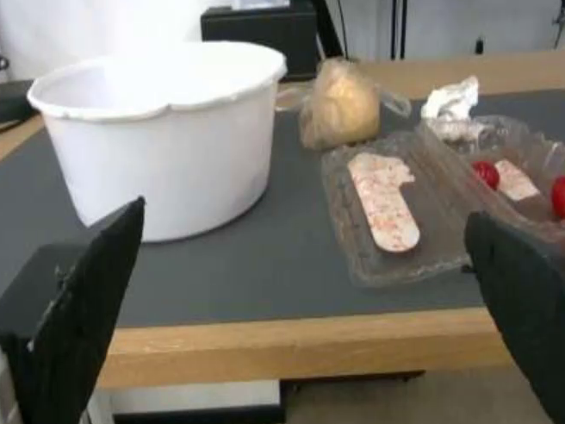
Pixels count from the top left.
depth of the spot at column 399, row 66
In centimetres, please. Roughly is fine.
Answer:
around 82 centimetres
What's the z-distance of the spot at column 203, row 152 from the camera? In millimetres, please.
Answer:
around 331 millimetres
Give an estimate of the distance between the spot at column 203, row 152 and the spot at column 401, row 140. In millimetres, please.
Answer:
around 232 millimetres
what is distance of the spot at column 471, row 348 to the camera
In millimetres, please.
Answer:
around 271 millimetres
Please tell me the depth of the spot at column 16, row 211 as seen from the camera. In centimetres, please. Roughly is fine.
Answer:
around 42 centimetres
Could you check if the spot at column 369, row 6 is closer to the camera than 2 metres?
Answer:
no
